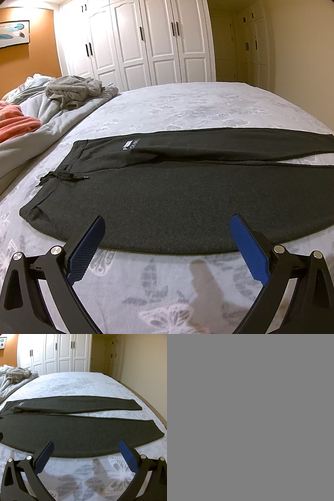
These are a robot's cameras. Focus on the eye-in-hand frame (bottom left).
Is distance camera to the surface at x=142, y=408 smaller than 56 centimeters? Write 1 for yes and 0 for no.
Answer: 1
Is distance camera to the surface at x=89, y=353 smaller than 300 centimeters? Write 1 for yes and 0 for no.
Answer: 1
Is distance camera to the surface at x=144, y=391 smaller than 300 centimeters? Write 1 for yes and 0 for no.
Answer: 1
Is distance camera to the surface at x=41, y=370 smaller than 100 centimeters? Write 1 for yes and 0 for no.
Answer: 0
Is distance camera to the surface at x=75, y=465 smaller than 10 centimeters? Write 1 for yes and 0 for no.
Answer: 0
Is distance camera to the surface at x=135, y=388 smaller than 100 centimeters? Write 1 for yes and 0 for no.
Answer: 0
